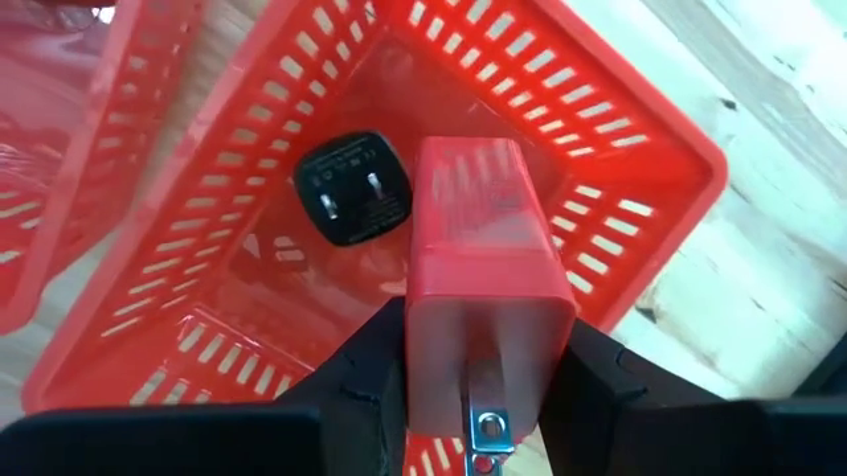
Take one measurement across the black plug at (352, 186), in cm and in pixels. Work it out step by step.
Real size ~ 3.1 cm
Opposite edges: (329, 140), (377, 236)
Size in the image = sqrt((377 - 329)**2 + (236 - 140)**2) = 107 px
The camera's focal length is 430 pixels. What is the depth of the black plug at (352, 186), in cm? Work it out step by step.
Depth = focal length * real size / size in the image = 430 * 3.1 / 107 = 12.5 cm
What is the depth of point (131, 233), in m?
0.10
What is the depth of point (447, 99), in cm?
15.0
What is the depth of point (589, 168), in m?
0.14
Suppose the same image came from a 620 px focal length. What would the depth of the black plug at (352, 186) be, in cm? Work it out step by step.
Depth = focal length * real size / size in the image = 620 * 3.1 / 107 = 18.0 cm
